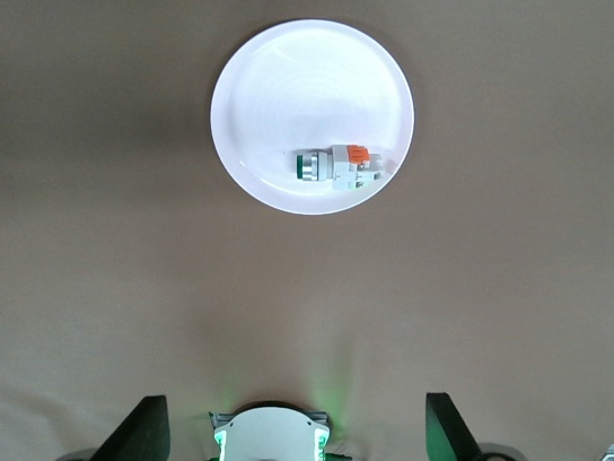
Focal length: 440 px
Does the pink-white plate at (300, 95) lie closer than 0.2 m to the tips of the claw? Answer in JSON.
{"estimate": false}

